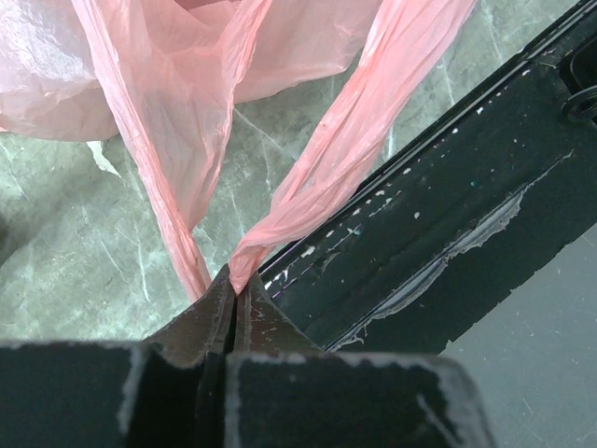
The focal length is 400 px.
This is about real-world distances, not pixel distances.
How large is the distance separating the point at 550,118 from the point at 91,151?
0.295 metres

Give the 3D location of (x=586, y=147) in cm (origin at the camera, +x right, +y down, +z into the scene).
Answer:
(19.0, -5.1, 28.5)

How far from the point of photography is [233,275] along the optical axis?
12.7 centimetres

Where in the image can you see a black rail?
(443, 215)

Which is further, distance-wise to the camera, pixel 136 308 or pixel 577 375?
pixel 577 375

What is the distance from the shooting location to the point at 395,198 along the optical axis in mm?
270

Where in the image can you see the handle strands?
[163,177]

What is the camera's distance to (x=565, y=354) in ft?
0.998

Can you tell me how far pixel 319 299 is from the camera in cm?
26.9

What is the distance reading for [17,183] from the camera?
0.229 meters

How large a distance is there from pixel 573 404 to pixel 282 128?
0.290m

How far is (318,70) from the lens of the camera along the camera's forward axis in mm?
233

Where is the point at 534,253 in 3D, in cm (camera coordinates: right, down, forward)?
(15.9, 2.0, 28.8)

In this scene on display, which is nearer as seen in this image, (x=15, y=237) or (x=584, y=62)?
(x=15, y=237)

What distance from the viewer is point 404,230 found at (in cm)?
27.3

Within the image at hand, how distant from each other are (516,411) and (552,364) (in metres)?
0.042

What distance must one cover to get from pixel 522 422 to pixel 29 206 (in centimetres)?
37.0

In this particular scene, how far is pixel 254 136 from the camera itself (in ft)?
0.821

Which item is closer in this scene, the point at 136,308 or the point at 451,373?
the point at 451,373
